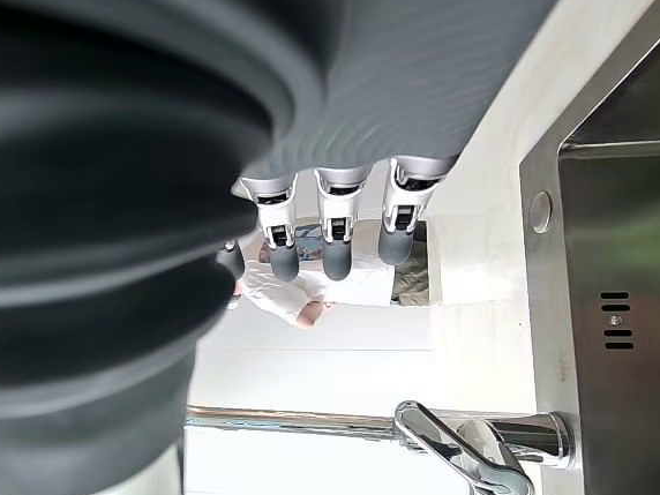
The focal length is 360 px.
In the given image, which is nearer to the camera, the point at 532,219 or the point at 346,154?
the point at 346,154

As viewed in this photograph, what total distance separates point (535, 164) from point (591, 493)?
10.08 inches

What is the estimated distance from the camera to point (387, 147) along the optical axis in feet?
0.328

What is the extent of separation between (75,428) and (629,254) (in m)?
0.356

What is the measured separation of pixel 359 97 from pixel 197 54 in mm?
37

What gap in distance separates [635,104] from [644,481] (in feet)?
0.827

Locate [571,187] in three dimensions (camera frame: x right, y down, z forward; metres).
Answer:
(0.184, -0.045, 0.301)

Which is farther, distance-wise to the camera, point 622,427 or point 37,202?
point 622,427

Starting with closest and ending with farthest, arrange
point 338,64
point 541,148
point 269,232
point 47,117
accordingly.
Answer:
point 47,117
point 338,64
point 269,232
point 541,148

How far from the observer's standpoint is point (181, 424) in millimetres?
74

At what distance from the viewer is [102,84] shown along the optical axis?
0.047 m

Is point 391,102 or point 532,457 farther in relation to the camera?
point 532,457

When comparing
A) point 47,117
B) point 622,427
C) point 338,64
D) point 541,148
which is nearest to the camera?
point 47,117

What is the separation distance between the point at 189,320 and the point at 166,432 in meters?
0.026

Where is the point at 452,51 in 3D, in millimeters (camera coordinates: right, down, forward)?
(22, -35, 71)

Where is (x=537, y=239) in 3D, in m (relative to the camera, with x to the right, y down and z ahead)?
(0.174, -0.006, 0.328)

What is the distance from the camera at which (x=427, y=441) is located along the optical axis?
25.9 cm

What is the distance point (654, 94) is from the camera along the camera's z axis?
236 millimetres

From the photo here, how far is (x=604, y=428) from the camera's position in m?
0.271

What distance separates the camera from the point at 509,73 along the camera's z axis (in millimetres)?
81

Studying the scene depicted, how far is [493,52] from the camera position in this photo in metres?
0.072

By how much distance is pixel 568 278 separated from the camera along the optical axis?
29.6cm

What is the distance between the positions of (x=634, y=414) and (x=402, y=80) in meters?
0.324
